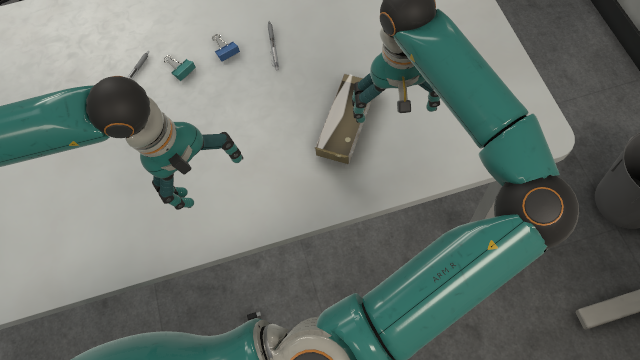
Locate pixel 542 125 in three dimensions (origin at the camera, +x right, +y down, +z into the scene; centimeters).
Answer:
(45.4, -11.1, 111.5)

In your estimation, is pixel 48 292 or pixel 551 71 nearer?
pixel 48 292

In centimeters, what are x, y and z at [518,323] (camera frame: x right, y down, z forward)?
(60.8, 43.9, 167.4)

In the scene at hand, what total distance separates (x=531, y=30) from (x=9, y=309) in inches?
78.53

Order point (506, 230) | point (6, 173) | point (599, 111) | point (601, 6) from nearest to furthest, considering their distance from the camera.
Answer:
point (506, 230)
point (6, 173)
point (599, 111)
point (601, 6)

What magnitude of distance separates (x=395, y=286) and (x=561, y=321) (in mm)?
1257

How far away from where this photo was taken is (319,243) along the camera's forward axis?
1.822m

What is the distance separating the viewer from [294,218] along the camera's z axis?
1.057m

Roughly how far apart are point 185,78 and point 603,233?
140.5 cm

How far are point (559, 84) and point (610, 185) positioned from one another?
19.82 inches

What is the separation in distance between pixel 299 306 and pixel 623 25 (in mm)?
1590

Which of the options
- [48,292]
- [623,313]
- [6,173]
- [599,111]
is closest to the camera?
[48,292]

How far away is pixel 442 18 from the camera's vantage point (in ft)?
2.272

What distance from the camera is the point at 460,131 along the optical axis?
112.0 cm

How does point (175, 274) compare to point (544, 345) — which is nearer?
point (175, 274)

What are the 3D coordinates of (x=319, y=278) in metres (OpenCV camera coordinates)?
(-0.002, 0.319, 1.770)

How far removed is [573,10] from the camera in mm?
2187

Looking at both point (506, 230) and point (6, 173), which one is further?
point (6, 173)

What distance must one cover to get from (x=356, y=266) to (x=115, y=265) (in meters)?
0.908

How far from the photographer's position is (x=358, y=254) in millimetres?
1798

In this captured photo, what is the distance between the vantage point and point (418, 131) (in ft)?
3.692

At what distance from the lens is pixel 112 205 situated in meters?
1.091

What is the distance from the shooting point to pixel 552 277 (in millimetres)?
1729
